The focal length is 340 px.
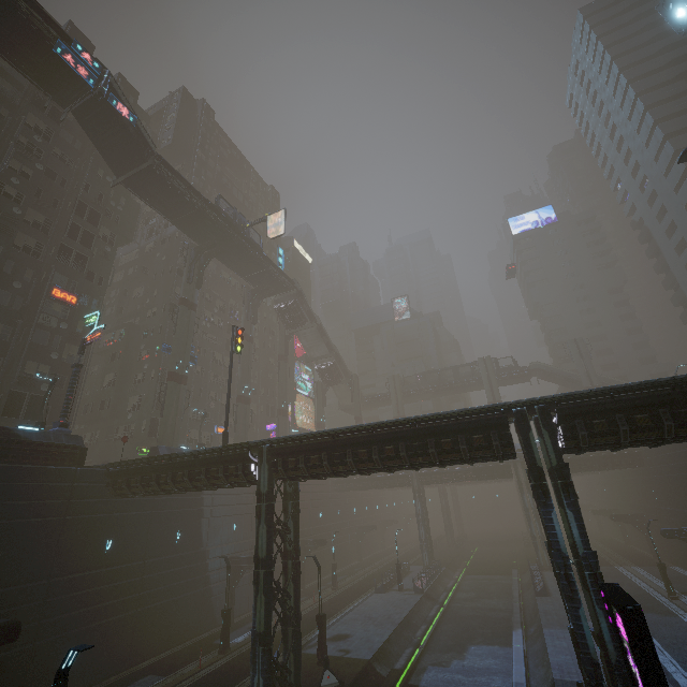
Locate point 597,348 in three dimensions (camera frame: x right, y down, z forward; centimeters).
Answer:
(4929, 94, 6669)

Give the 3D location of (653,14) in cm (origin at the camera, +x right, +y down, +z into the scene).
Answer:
(4694, -4987, 5206)

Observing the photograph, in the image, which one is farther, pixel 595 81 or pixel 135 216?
pixel 595 81

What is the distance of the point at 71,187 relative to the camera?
1473 inches

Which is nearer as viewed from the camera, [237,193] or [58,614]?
[58,614]

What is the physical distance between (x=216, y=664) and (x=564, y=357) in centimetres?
7246

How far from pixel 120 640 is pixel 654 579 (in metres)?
46.0

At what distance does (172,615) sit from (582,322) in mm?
79041

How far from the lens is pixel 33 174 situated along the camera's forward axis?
107 feet

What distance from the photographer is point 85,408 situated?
4106cm

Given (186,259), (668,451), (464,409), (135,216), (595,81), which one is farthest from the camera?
(595,81)

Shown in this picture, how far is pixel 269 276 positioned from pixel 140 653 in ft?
130

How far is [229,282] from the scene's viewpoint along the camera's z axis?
59031mm

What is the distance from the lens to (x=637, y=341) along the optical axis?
211 ft

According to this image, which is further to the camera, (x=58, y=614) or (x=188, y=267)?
(x=188, y=267)

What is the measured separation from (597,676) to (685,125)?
6254 centimetres

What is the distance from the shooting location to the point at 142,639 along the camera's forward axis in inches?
916

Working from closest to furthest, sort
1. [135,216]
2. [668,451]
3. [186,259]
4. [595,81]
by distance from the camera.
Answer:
[668,451]
[186,259]
[135,216]
[595,81]

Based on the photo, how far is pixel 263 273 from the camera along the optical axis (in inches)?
1874

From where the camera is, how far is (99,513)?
74.2 ft

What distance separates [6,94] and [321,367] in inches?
1943

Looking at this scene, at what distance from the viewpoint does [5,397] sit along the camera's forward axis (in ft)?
88.8

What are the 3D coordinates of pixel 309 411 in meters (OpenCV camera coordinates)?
(-7.09, 14.30, 72.06)
